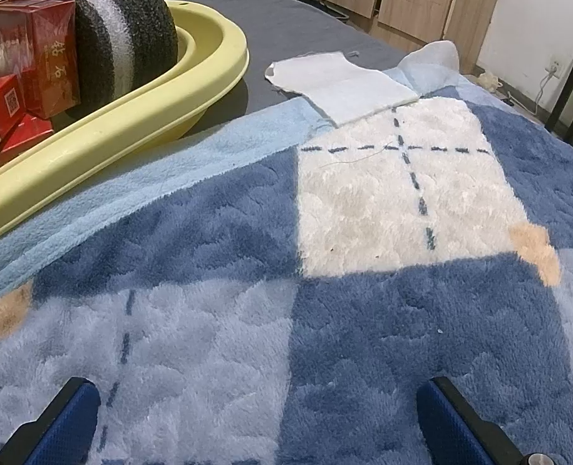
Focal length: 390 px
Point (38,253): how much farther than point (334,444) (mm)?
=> Roughly 21 millimetres
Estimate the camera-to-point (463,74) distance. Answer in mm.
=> Roughly 1611 millimetres
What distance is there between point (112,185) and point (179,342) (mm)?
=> Roughly 69 millimetres
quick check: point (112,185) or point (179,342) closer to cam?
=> Point (179,342)
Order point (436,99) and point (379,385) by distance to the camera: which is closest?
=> Point (379,385)
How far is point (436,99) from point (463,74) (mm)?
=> Roughly 1709 millimetres
